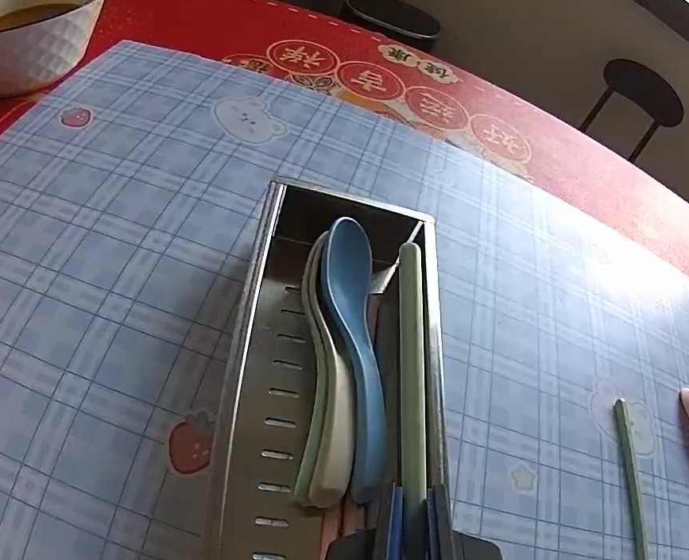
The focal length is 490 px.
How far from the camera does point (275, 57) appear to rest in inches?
17.61

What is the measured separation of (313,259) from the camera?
0.836 feet

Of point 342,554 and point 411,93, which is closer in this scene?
point 342,554

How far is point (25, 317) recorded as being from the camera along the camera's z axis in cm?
21.8

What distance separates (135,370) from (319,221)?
0.432 ft

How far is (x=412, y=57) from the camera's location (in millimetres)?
543

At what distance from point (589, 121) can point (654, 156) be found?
0.273 metres

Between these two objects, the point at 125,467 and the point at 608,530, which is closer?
the point at 125,467

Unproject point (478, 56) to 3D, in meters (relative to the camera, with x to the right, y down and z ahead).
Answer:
(0.330, -0.608, 1.176)

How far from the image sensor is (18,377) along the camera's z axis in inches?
7.78

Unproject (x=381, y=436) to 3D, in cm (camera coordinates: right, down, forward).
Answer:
(1.5, 6.8, 20.4)

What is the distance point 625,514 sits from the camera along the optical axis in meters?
0.239

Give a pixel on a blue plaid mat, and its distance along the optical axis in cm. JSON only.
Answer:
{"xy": [17, 320], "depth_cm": 21.5}

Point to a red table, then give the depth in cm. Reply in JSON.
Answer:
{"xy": [613, 161], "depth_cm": 56.0}

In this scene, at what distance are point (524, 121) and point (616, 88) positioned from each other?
79.7 cm

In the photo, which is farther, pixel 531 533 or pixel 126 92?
pixel 126 92

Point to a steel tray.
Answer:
(247,384)

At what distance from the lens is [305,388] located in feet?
0.779

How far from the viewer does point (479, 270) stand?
0.333 m

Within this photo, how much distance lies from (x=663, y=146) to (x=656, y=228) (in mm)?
968
